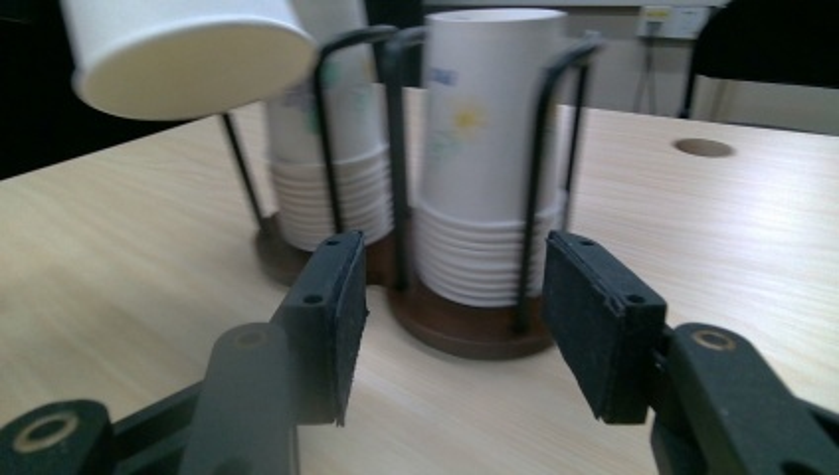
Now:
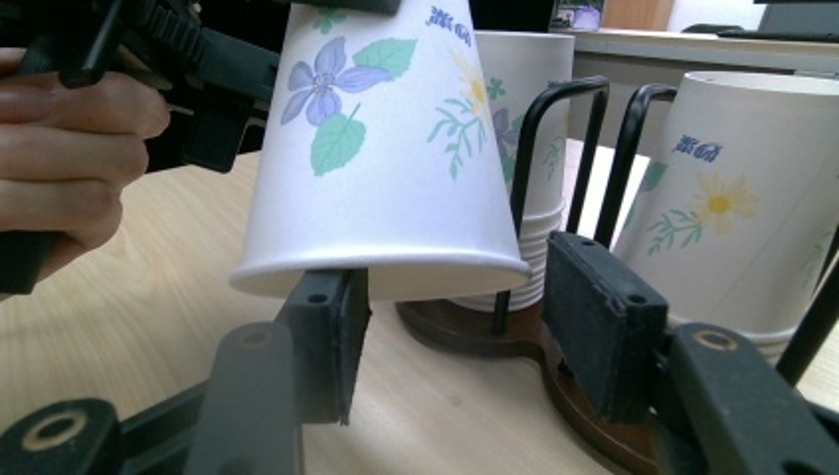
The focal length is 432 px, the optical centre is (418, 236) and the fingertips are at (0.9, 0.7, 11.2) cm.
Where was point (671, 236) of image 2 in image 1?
[441, 153]
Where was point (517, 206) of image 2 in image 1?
[325, 151]
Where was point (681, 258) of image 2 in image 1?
[450, 170]
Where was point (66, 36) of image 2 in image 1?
out of view
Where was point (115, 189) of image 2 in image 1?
out of view
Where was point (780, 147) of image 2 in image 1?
[492, 67]
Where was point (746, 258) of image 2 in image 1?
[492, 160]
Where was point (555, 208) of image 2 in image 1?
[372, 150]
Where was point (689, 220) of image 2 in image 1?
[448, 137]
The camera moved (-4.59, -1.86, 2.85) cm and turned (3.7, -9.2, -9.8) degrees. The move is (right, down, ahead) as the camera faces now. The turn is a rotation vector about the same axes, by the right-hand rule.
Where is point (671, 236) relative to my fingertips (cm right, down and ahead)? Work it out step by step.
Same point in image 1: (441, 153)
Lens distortion: small
With the camera's turn undone = (441, 153) rotated by (-3.7, 9.2, 9.8) degrees = (523, 191)
Shift in x = 523 - 671 = -148 px
Pixels from centre = 523 - 418 = 105 px
Depth = (focal length * move right - pixels from centre * move ahead) / shift = (432 * (-4.59) - 105 * 2.85) / (-148) = (-1982.88 - 299.25) / (-148) = -2282.13 / (-148) = 15.4 cm
Right of the camera = (x - centre x) * depth / focal length = (671 - 418) * 15.4 / 432 = 9.0 cm
Down from the camera = (y - centre y) * depth / focal length = (236 - 236) * 15.4 / 432 = 0.0 cm
From the fingertips = (right, down, depth) - fingertips = (9.0, 0.0, 15.4) - (0.9, 0.7, 11.2) = (8.1, -0.7, 4.2) cm
If I closed now, would that point be between the fingertips? no
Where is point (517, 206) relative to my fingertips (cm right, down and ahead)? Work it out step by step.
Same point in image 1: (325, 151)
Lens distortion: small
With the camera's turn undone = (325, 151) rotated by (-3.7, 9.2, 9.8) degrees = (409, 173)
Shift in x = 409 - 517 = -108 px
Pixels from centre = 409 - 418 = -9 px
Depth = (focal length * move right - pixels from centre * move ahead) / shift = (432 * (-4.59) - (-9) * 2.85) / (-108) = (-1982.88 - (-25.65)) / (-108) = -1957.23 / (-108) = 18.1 cm
Right of the camera = (x - centre x) * depth / focal length = (517 - 418) * 18.1 / 432 = 4.1 cm
Down from the camera = (y - centre y) * depth / focal length = (206 - 236) * 18.1 / 432 = -1.3 cm
From the fingertips = (right, down, depth) - fingertips = (4.1, -1.3, 18.1) - (0.9, 0.7, 11.2) = (3.2, -2.0, 6.9) cm
If I closed now, would that point be between the fingertips? no
